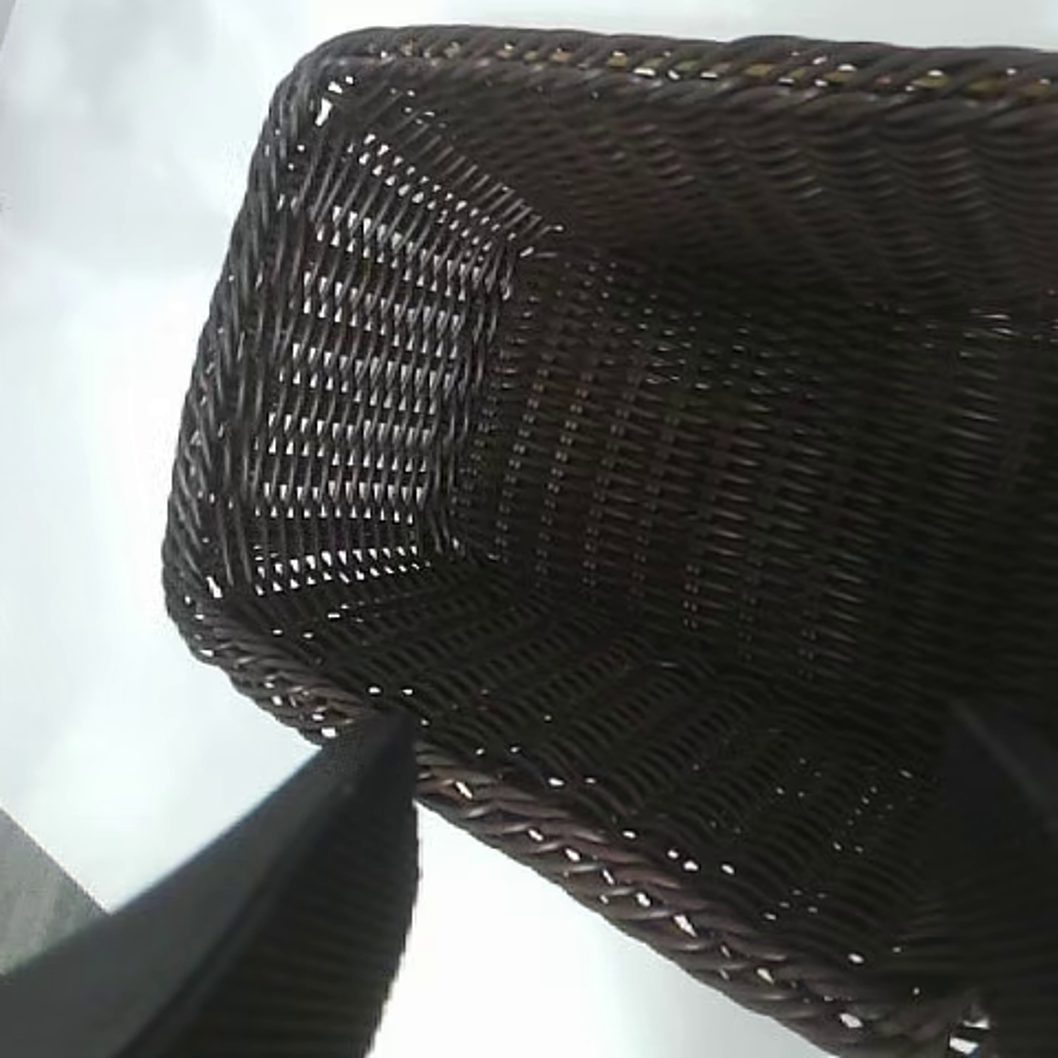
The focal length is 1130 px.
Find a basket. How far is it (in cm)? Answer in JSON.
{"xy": [686, 413], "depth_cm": 37.0}
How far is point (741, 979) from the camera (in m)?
0.22
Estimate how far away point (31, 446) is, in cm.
57.4
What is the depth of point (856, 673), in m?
0.33
